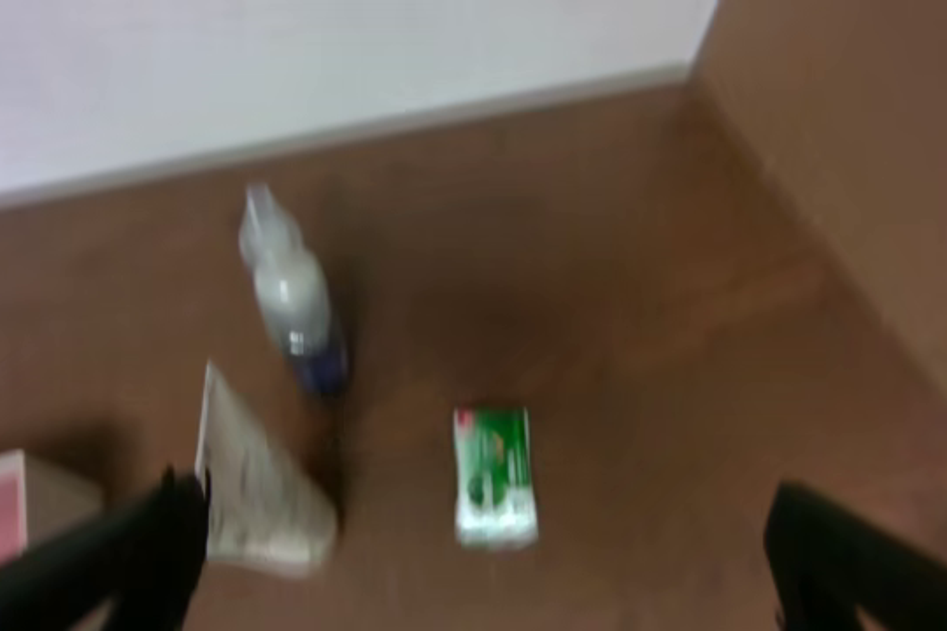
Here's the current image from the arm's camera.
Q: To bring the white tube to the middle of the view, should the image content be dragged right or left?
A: Right.
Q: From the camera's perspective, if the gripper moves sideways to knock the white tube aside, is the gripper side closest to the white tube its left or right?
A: Left.
